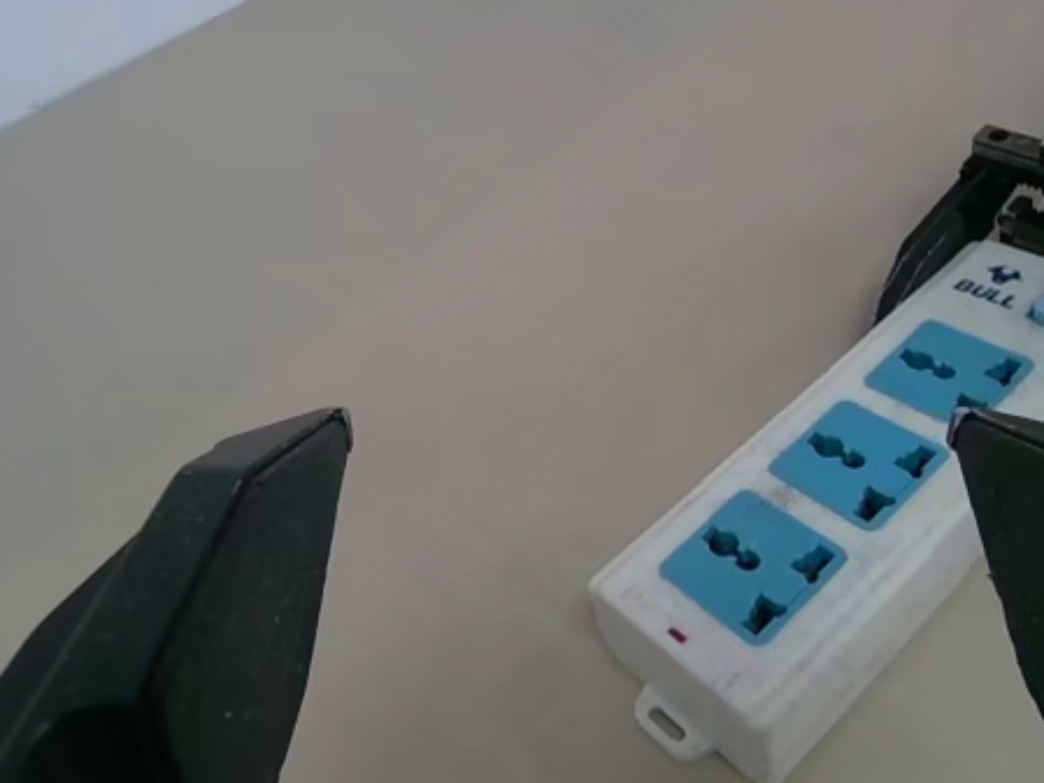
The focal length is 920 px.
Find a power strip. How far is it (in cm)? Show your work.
Position in the image: (754, 612)
Edge pixels: (784, 409), (963, 576)
Size in pixels = sqrt((963 - 784)^2 + (576 - 409)^2) = 245 px
Actual size: about 6.3 cm
Depth = focal length * actual size / size in pixels = 920 * 6.3 / 245 = 23.7 cm
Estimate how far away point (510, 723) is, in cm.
23.7
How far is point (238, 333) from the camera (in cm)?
38.1
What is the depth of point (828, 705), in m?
0.214
